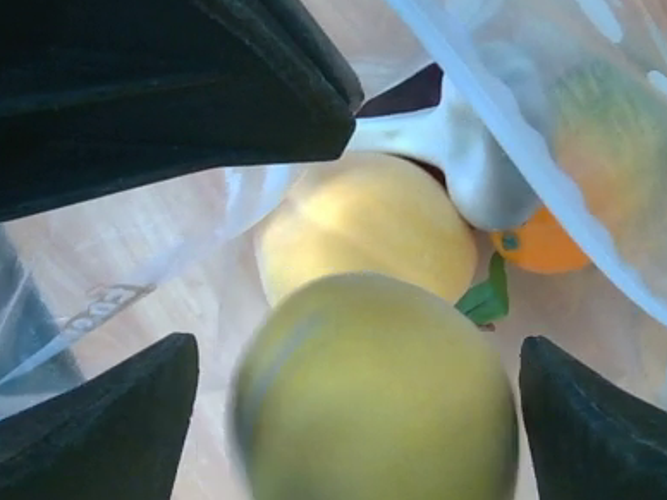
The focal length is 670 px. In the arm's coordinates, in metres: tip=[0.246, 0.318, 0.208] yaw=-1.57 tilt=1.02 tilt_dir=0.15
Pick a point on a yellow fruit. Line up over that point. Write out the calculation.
Yellow fruit: at (373, 420)
Going straight down, the gripper lands at: (356, 353)
Offset right in the picture ≈ 0.009 m
Offset up in the picture ≈ -0.013 m
Picture right, in the arm's axes = (cos(yaw), sin(yaw)) = (cos(-1.57), sin(-1.57)) = (0.001, -1.000)
Picture up, in the arm's axes = (-sin(yaw), cos(yaw)) = (1.000, 0.001)
Move = offset right × picture right + offset up × picture up = 0.009 × (0.001, -1.000) + (-0.013) × (1.000, 0.001) = (-0.013, -0.009) m
Goal = tip + move = (0.246, 0.318) + (-0.013, -0.009) = (0.233, 0.309) m
Distance to move = √((-0.013)² + (-0.009)²) = 0.016 m
Lined up to begin with (within 0.02 m)? 0.016 < 0.02, so yes
